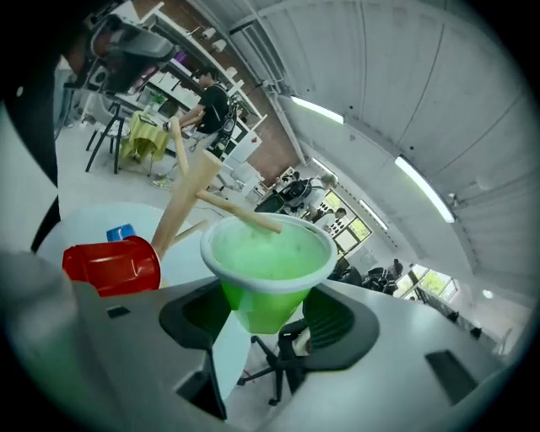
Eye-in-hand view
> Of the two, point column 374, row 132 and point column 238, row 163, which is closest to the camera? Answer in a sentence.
I'd say point column 374, row 132.
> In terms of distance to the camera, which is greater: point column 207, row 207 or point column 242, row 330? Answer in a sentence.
Point column 207, row 207 lies farther out.
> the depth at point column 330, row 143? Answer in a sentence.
It's 3.27 metres away.
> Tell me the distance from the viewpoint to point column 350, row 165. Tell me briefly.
3.27 metres or so.
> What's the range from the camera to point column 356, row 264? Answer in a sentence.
Its depth is about 4.34 metres.
